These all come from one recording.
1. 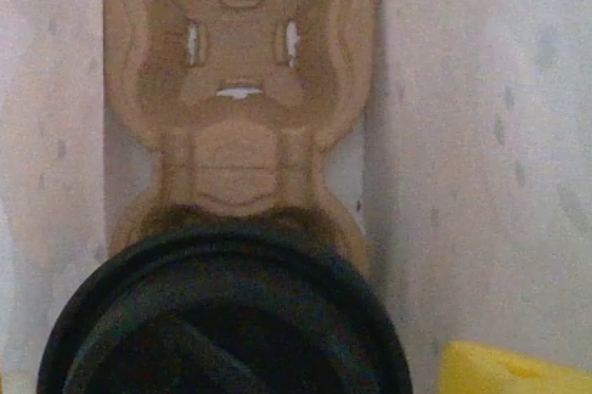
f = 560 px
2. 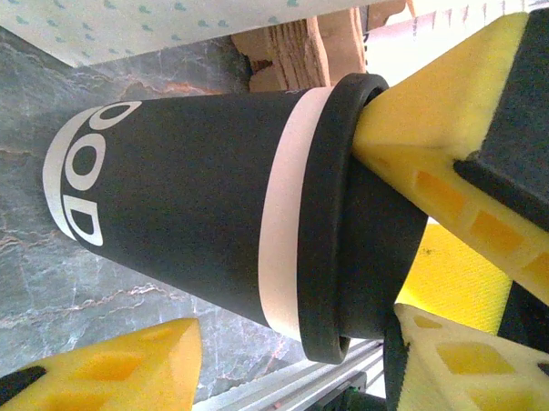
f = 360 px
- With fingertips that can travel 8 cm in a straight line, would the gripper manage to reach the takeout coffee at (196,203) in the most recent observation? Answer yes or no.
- Yes
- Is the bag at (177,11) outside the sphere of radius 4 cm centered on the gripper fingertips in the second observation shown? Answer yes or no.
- Yes
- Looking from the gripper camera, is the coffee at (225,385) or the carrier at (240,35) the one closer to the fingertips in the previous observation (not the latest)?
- The coffee
